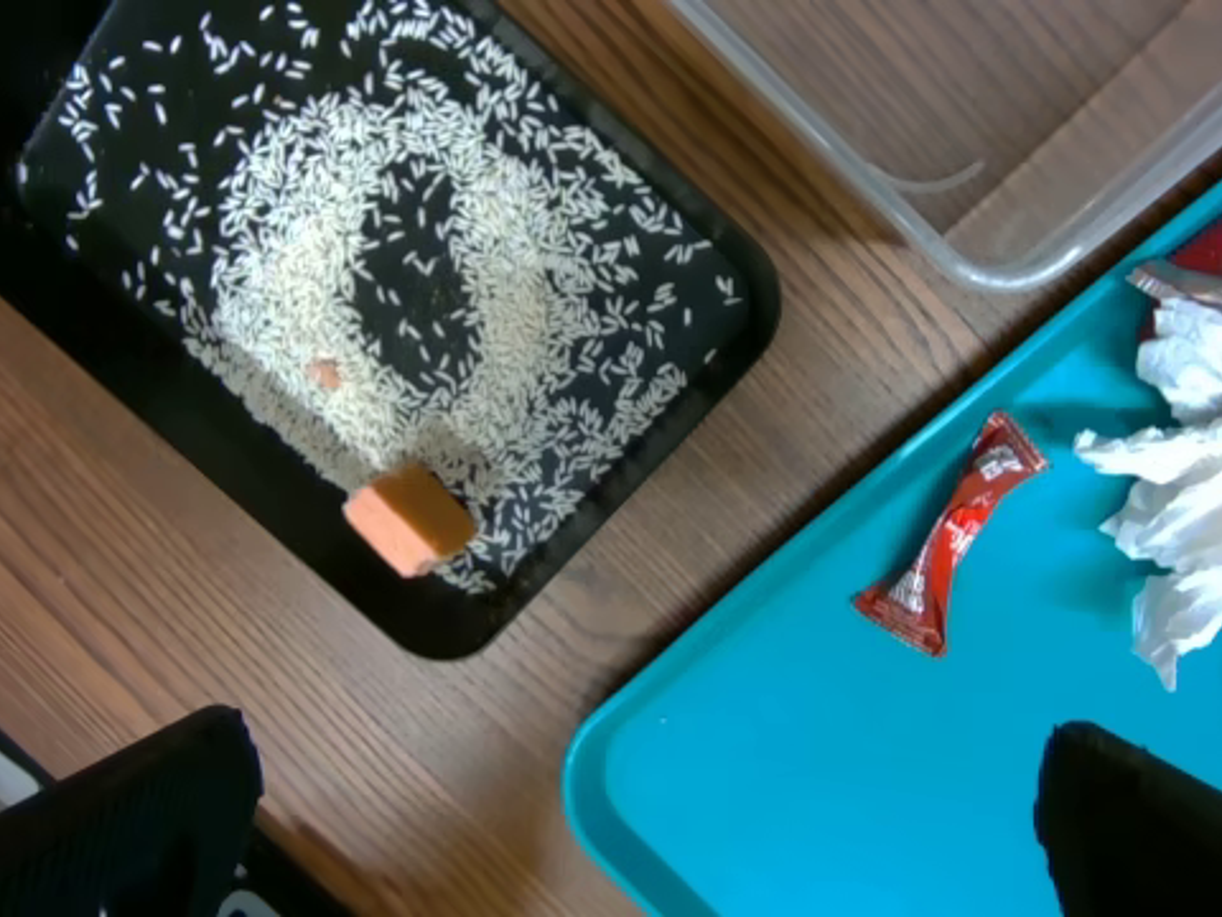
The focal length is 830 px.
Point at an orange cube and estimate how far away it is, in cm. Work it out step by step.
Position in the image: (406, 513)
Edges: (373, 481), (448, 557)
Apparent size = √((448 - 373)² + (557 - 481)²) = 107 px
Physical size ≈ 3.7 cm
Distance = focal length · physical size / apparent size = 830 · 3.7 / 107 = 28.7 cm
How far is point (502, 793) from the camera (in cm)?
35.4
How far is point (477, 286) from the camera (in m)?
0.303
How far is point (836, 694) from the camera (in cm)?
32.2
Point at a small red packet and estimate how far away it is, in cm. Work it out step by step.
Position in the image: (905, 607)
Edges: (894, 634), (1032, 444)
Apparent size = √((1032 - 894)² + (634 - 444)²) = 235 px
Physical size ≈ 8.1 cm
Distance = focal length · physical size / apparent size = 830 · 8.1 / 235 = 28.6 cm
